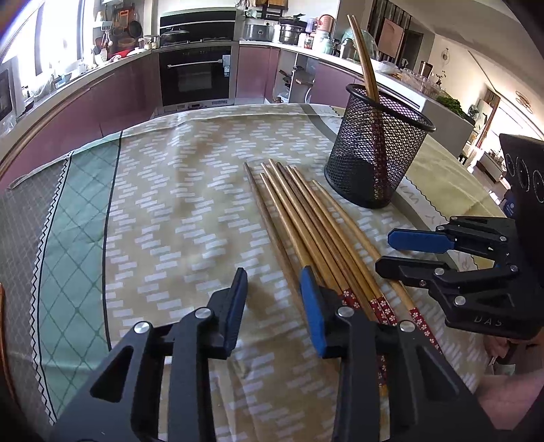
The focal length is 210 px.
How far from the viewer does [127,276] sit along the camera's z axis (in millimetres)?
116

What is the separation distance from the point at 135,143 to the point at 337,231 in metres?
0.246

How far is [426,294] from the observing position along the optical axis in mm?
134

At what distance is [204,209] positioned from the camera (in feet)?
0.536

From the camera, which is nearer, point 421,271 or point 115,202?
point 421,271

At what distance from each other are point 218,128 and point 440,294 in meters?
0.277

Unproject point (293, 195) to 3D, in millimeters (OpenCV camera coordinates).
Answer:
(17, -21, 180)

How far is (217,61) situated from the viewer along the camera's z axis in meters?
1.654

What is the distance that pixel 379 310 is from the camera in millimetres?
118

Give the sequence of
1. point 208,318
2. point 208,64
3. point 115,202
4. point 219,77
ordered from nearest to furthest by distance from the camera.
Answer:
point 208,318 → point 115,202 → point 208,64 → point 219,77

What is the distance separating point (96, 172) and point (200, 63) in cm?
219.4

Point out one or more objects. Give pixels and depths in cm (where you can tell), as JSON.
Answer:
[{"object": "black wire-mesh holder", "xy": [377, 160]}, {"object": "chopsticks", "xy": [306, 224], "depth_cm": 16.1}, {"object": "patterned tablecloth", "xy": [170, 204], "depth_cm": 16.1}]

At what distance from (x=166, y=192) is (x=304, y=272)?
13.5cm

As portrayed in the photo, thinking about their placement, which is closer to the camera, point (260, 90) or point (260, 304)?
point (260, 304)

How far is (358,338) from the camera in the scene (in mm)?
60

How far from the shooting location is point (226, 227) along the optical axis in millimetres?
155

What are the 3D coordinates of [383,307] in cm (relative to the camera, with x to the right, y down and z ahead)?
(7.6, 6.0, 12.1)

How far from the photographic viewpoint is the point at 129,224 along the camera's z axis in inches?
5.61
